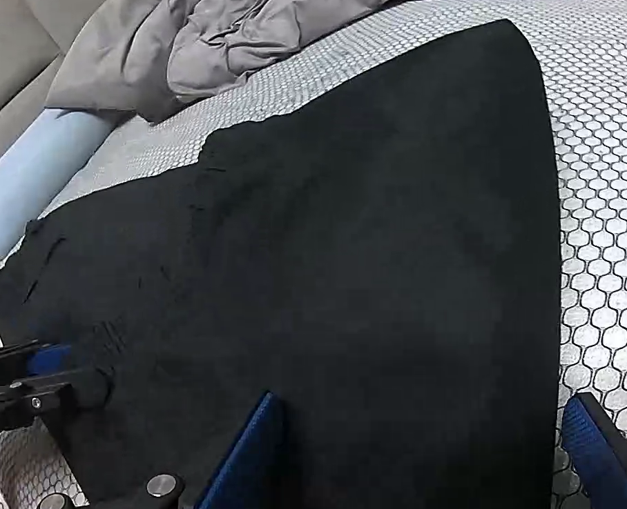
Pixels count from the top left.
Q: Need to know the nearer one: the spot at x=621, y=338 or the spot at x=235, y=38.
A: spot at x=621, y=338
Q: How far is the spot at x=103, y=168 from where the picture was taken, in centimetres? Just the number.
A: 69.0
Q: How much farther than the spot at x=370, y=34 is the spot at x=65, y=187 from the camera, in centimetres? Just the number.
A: 29.8
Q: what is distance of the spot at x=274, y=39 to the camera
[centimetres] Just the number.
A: 58.9
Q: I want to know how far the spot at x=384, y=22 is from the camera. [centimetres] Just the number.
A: 51.2
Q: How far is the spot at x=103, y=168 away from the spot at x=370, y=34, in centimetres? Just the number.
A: 49.5
